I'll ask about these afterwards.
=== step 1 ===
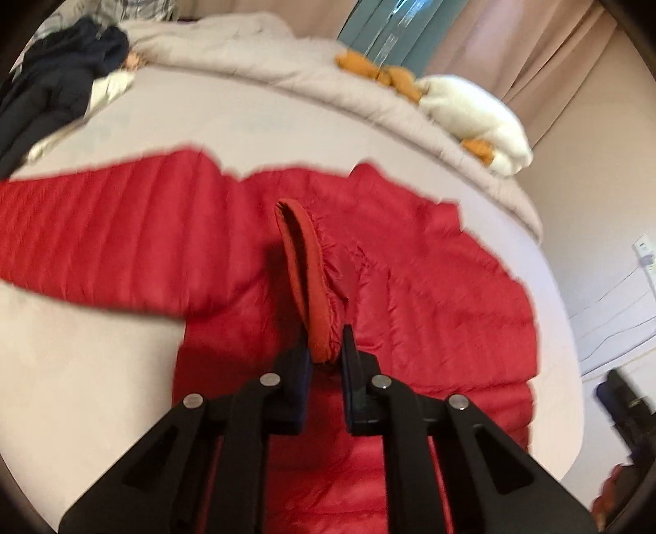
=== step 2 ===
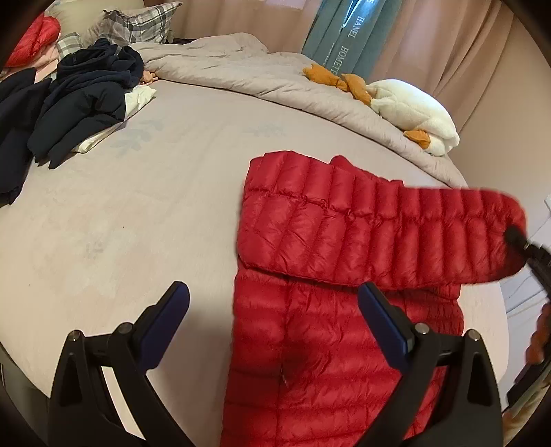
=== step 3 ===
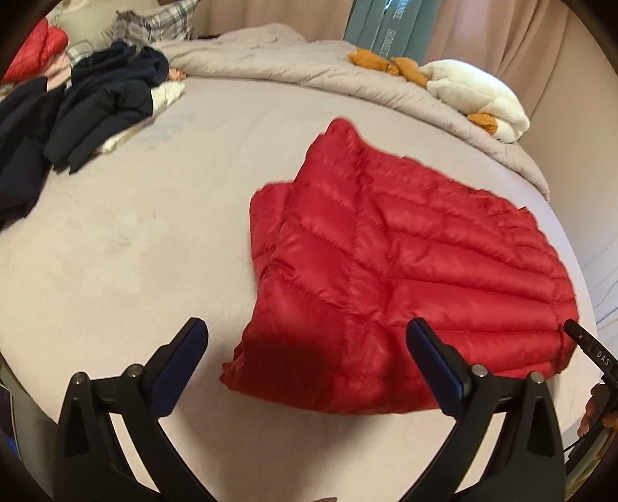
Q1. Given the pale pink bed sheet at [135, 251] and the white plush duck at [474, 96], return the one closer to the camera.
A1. The pale pink bed sheet

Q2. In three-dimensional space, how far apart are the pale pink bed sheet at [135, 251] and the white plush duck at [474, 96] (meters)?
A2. 0.976 meters

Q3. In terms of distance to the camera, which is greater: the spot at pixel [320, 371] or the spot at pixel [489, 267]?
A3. The spot at pixel [489, 267]

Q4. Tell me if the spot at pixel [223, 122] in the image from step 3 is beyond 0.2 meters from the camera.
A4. Yes

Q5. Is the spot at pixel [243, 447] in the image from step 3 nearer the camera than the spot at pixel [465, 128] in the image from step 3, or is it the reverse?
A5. The spot at pixel [243, 447] in the image from step 3

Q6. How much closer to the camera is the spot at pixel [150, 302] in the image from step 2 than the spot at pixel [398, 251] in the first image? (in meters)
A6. 0.090 meters

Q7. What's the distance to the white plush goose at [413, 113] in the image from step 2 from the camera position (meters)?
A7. 0.613 meters

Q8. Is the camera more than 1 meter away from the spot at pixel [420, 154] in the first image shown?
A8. No

